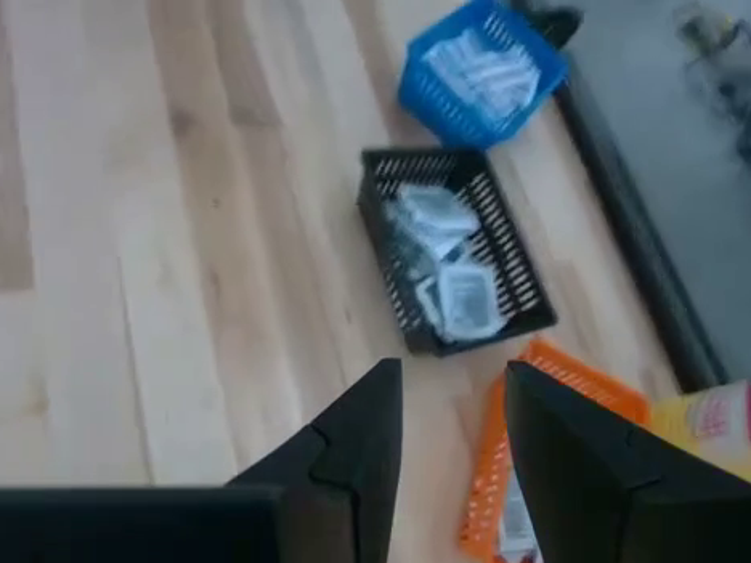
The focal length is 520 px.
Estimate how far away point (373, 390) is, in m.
0.09
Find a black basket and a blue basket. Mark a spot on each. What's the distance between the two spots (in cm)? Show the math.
Black basket: at (456, 169), depth: about 41.8 cm
Blue basket: at (456, 119), depth: about 44.0 cm
Difference in the image plane: about 4.7 cm
Depth difference = 44.0 - 41.8 = 2.2 cm
Straight-line distance = sqrt(difference in the image plane^2 + depth difference^2) = sqrt(4.7^2 + 2.2^2) = 5.2 cm
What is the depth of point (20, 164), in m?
0.31
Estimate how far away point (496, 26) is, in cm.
50.9
